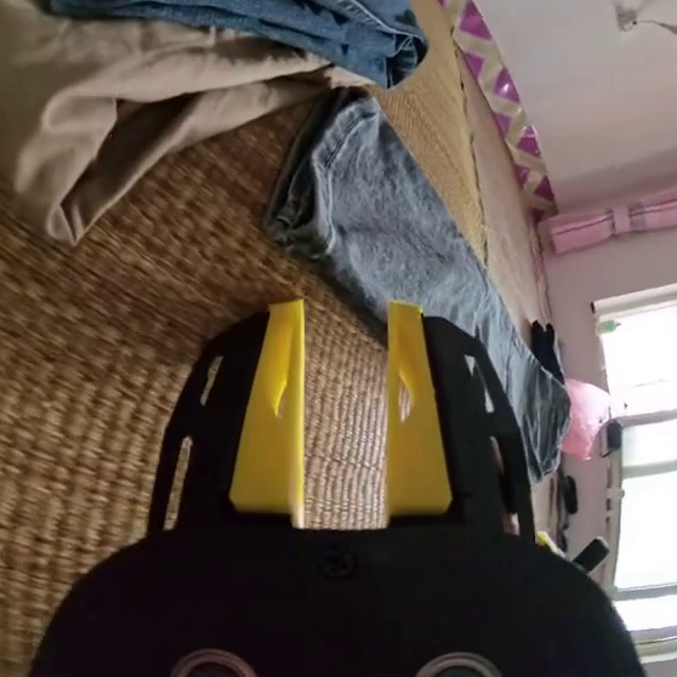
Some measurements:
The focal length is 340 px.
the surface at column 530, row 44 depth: 126 cm.
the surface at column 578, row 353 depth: 194 cm.
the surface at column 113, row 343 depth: 14 cm.
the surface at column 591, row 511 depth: 156 cm.
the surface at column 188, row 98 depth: 14 cm.
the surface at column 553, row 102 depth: 155 cm.
